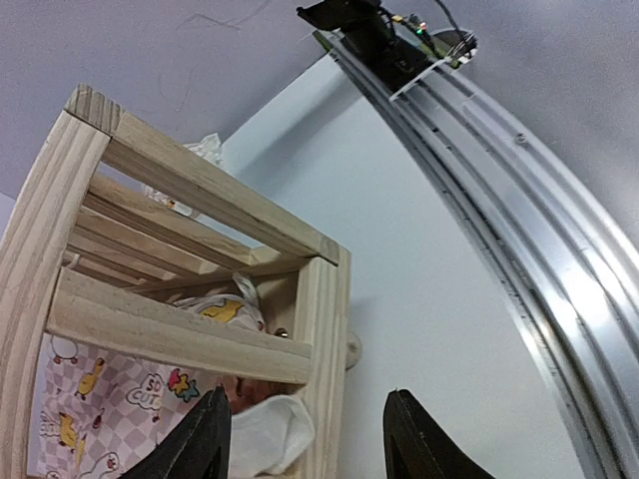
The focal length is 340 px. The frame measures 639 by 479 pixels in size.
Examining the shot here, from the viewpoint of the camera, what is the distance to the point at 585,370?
0.580 ft

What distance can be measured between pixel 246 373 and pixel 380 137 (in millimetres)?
337

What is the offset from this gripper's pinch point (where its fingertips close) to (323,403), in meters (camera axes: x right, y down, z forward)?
(0.009, 0.051, 0.097)

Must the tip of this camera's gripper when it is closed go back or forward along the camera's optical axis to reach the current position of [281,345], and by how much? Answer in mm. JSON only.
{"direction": "forward", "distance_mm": 84}

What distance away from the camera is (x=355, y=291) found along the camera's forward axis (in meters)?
0.346

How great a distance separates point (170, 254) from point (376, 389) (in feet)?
0.725

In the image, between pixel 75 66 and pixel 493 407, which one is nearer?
pixel 493 407

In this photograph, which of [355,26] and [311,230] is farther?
[355,26]

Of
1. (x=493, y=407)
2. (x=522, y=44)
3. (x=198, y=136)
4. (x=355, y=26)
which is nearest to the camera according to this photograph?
(x=493, y=407)

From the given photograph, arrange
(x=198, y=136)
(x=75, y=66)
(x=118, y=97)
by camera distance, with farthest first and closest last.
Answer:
(x=198, y=136) → (x=118, y=97) → (x=75, y=66)

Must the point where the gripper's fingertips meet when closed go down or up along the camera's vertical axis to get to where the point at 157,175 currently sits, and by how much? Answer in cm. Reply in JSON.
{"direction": "up", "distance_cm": 8.0}

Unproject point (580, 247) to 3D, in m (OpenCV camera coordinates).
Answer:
(0.212, 0.011, 0.209)

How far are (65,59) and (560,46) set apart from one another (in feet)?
2.530

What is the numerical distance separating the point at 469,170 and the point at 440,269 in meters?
0.102

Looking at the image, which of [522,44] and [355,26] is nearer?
[522,44]

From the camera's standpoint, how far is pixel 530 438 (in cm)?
18.8

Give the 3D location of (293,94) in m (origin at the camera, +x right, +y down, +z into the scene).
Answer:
(-0.031, -0.253, 0.583)

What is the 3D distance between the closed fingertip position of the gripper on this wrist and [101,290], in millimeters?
86

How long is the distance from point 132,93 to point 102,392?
0.551 m

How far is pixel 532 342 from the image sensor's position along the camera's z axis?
21.8 centimetres

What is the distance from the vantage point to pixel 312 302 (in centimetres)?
21.3

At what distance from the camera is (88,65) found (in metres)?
0.492

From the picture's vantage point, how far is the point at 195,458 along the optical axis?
0.067 metres

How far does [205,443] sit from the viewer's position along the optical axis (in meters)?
0.074

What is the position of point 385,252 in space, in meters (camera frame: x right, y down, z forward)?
(0.077, 0.020, 0.341)

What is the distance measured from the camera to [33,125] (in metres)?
0.530

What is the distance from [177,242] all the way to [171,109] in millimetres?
506
